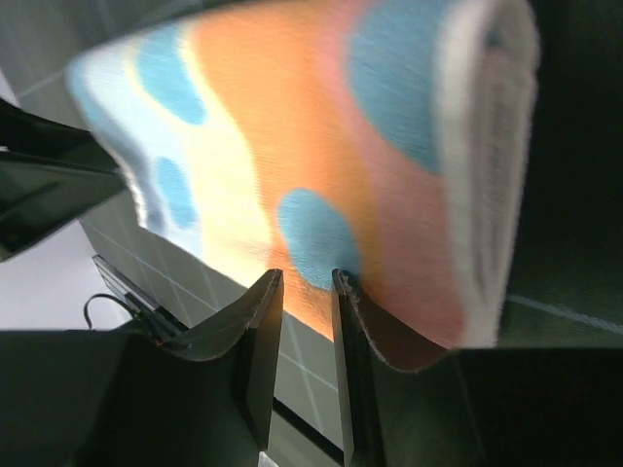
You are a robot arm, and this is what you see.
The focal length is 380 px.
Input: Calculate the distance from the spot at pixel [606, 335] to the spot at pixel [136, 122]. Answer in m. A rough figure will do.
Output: Roughly 0.22 m.
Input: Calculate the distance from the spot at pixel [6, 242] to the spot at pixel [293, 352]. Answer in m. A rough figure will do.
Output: Roughly 0.19 m.
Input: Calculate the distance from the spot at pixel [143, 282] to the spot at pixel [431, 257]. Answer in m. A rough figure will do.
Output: Roughly 0.49 m.
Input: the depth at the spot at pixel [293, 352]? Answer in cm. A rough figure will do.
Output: 25 cm from the camera.
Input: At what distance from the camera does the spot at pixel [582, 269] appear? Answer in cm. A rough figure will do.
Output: 10 cm.
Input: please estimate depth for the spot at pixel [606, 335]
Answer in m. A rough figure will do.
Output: The depth is 0.10 m.
